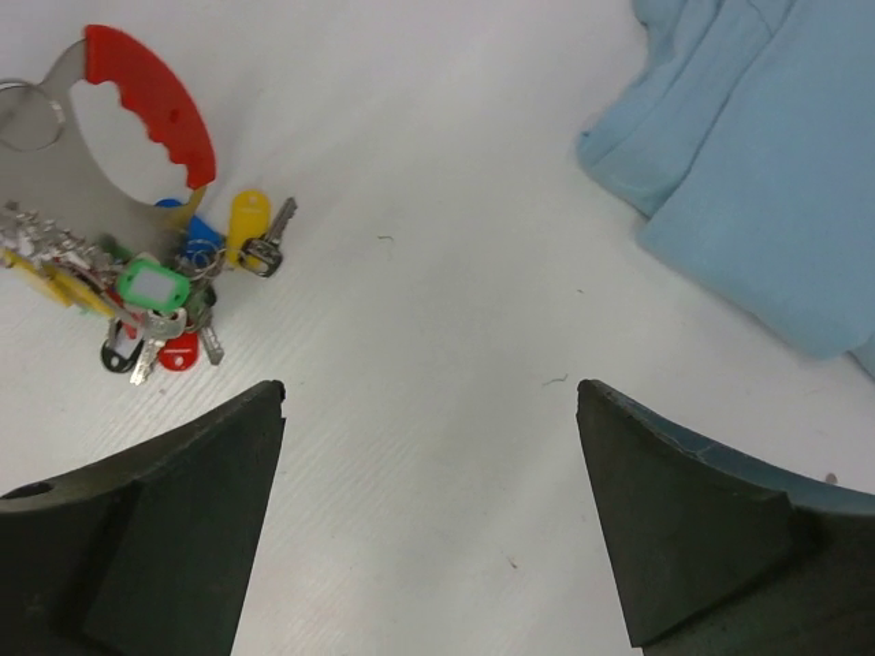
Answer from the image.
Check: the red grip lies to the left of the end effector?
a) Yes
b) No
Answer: a
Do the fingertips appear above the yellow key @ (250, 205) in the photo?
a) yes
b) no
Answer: b
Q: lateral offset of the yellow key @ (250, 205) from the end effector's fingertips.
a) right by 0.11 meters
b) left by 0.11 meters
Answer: b
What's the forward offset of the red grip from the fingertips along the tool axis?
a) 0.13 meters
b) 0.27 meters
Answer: a
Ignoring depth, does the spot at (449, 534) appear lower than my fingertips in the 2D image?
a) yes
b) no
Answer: a
